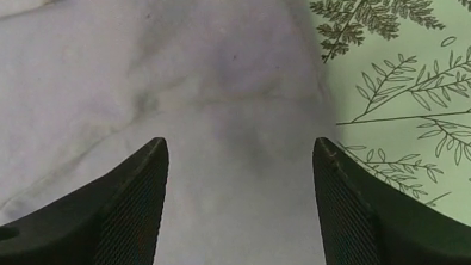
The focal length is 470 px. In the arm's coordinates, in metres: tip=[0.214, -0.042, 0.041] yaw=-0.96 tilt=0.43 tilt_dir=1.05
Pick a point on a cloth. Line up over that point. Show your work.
Cloth: pixel (173, 35)
Going straight down, the gripper lands at: (257, 98)
Error right in the picture: about -0.031 m
Error up in the picture: about 0.023 m
Picture right, in the arm's axes = (cos(yaw), sin(yaw)) = (cos(-0.96), sin(-0.96)) = (0.574, -0.819)
Picture up, in the arm's axes = (-sin(yaw), cos(yaw)) = (0.819, 0.574)
Move = error right * picture right + error up * picture up = -0.031 * (0.574, -0.819) + 0.023 * (0.819, 0.574) = (0.001, 0.039) m
New position = tip + move = (0.214, -0.042) + (0.001, 0.039) = (0.215, -0.003) m
Distance to move = sqrt(0.001^2 + 0.039^2) = 0.039 m
Already lined up (within 0.02 m)? 0.039 >= 0.02, so no
